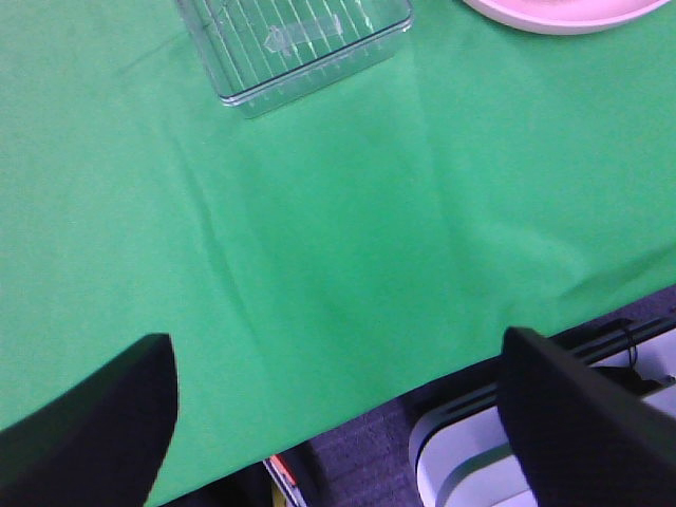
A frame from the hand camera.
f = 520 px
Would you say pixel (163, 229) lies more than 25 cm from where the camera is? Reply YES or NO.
YES
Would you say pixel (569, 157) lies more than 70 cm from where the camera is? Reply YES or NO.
NO
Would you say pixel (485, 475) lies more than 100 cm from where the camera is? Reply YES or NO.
NO
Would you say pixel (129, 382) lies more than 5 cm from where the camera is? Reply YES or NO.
YES
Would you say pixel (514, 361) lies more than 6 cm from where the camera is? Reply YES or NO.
YES
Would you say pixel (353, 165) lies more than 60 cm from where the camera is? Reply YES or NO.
NO
